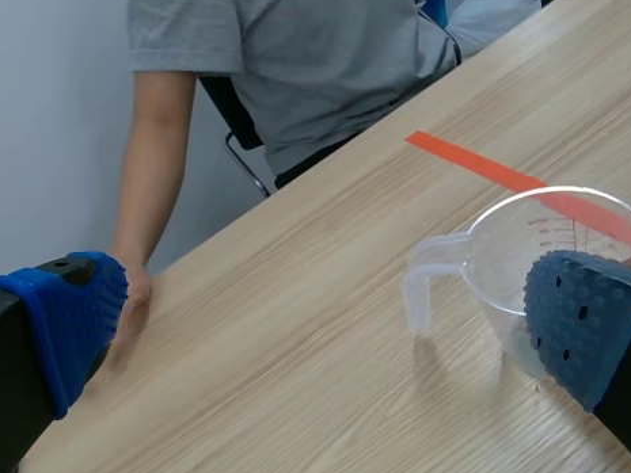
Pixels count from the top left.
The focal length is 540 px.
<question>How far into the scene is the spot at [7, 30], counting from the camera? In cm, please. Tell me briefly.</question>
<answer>The camera depth at the spot at [7, 30] is 71.0 centimeters.</answer>
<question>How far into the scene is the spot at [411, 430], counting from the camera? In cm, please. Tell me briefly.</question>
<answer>The camera depth at the spot at [411, 430] is 33.6 centimeters.</answer>
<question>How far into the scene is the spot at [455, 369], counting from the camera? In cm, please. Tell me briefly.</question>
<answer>The camera depth at the spot at [455, 369] is 35.6 centimeters.</answer>
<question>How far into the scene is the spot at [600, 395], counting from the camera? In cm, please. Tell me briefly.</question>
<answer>The camera depth at the spot at [600, 395] is 9.3 centimeters.</answer>
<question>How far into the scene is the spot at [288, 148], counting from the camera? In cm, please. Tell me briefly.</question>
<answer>The camera depth at the spot at [288, 148] is 93.4 centimeters.</answer>
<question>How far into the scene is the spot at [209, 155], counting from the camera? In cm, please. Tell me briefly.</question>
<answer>The camera depth at the spot at [209, 155] is 105.1 centimeters.</answer>
